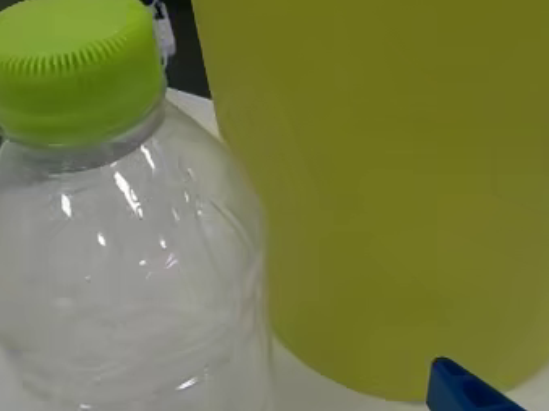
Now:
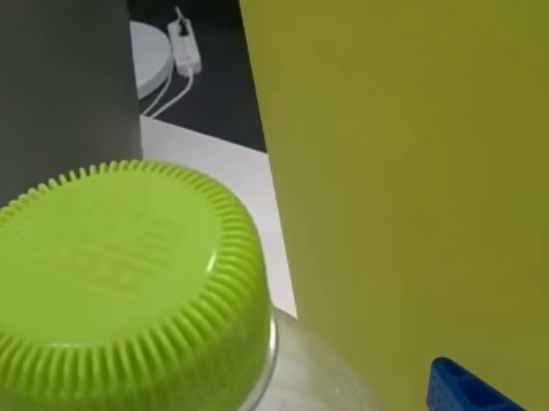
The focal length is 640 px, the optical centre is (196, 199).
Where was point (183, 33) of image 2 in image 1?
[158, 16]
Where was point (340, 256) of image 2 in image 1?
[253, 133]
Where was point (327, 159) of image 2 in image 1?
[236, 48]
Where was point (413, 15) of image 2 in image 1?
out of view
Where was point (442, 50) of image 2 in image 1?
out of view
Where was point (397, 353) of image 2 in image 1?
[298, 212]
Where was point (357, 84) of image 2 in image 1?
out of view
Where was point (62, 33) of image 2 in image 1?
out of view
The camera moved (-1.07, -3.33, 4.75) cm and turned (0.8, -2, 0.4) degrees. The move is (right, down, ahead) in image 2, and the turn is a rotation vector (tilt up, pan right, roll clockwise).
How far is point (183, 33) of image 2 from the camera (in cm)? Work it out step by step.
Same point in image 1: (158, 16)
Lens distortion: small
With the camera's turn undone = (158, 16) rotated by (-0.8, 2, -0.4) degrees = (179, 26)
Shift in y = 26 − 33 = -7 px, too small to triangulate
Depth by eye ≈ 213.4 cm
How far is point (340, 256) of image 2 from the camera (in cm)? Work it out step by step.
Same point in image 1: (253, 133)
Lens distortion: small
With the camera's turn undone = (253, 133) rotated by (-0.8, 2, -0.4) degrees = (275, 141)
Shift in y = 141 − 256 = -115 px
Pixels from centre = 141 − 199 = -58 px
Depth = (focal length × move down − pixels from centre × move ahead) ÷ shift = (640 × (-3.33) − (-58) × 4.75) ÷ (-115) = (-2131.2 − (-275.5)) ÷ (-115) = -1855.7 ÷ (-115) = 16.1 cm
